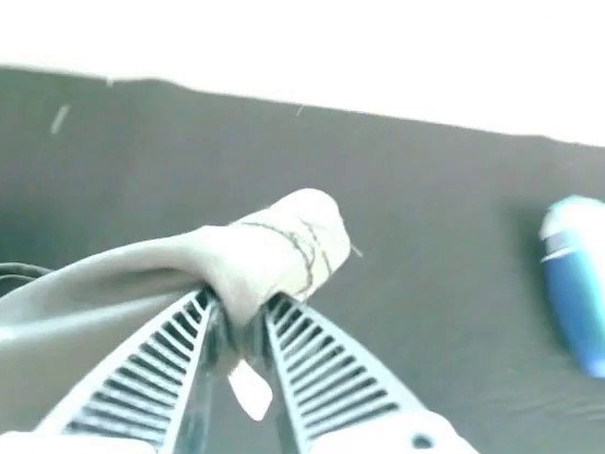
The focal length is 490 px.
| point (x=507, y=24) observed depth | 47.7 centimeters |
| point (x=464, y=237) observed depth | 41.6 centimeters |
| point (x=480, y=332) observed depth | 36.1 centimeters |
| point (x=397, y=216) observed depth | 44.8 centimeters |
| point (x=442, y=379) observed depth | 34.8 centimeters |
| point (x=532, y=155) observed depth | 45.9 centimeters |
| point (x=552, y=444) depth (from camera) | 30.7 centimeters |
